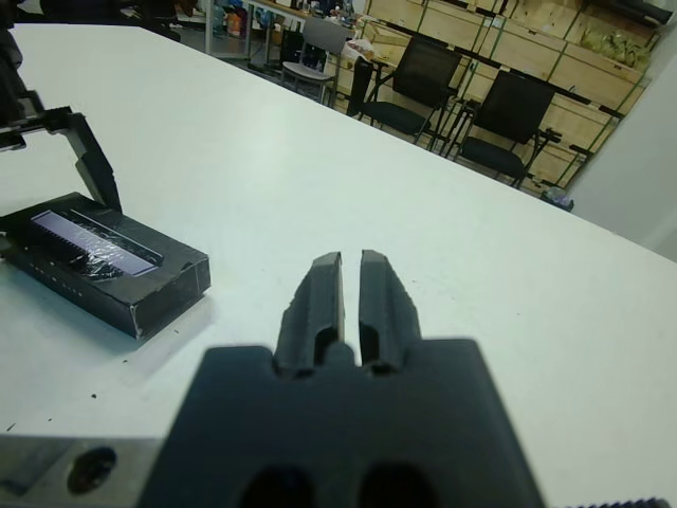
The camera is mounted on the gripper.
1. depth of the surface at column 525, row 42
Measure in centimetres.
258.4 cm.
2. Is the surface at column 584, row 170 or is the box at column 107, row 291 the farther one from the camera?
The surface at column 584, row 170.
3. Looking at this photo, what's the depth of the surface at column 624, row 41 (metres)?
2.523 m.
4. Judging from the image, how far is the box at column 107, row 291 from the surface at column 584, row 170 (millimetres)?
3534 mm.
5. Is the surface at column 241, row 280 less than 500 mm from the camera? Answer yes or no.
Yes.
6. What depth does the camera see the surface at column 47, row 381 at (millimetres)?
146 mm.
